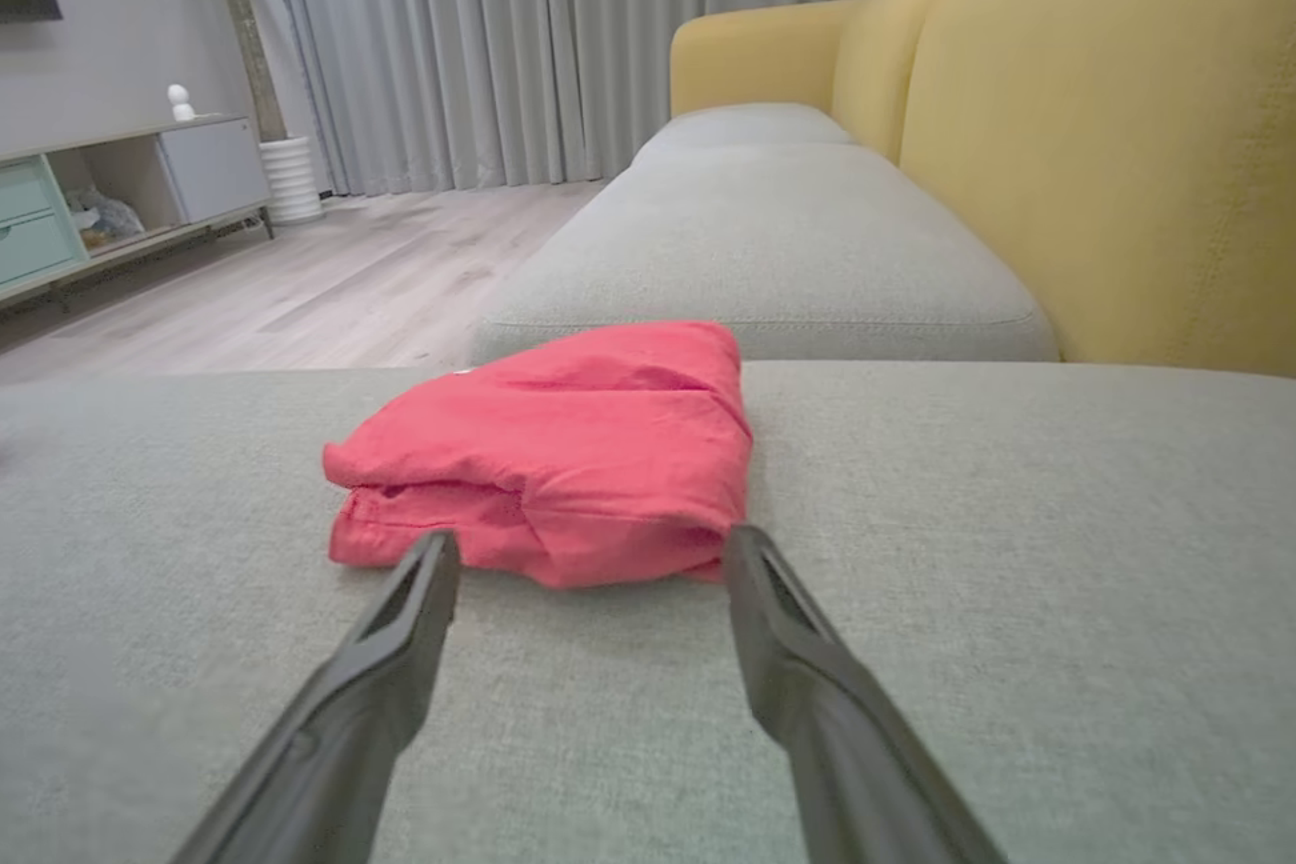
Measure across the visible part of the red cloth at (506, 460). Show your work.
Real span ≈ 16.0 cm
Edge pixels: (326, 470), (749, 447)
Span in the image = √((749 - 326)² + (470 - 447)²) = 424 px
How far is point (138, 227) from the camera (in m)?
2.40
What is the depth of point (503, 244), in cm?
241.3
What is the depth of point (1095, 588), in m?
0.22
